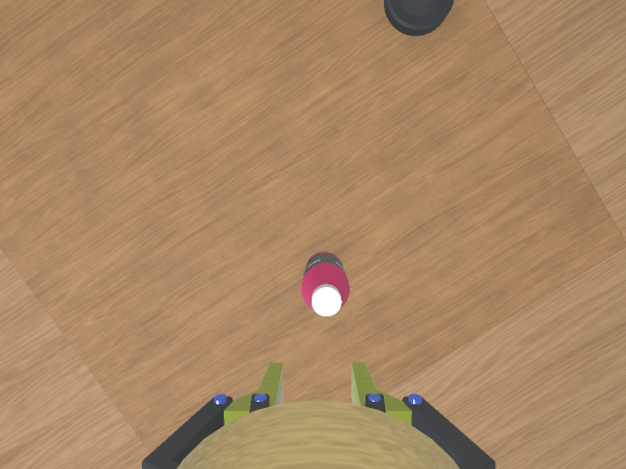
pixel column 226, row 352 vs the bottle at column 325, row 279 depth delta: 15.0 cm
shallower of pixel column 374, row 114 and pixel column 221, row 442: pixel column 221, row 442
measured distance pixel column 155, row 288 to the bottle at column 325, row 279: 28.8 cm
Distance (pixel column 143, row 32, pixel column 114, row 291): 37.4 cm
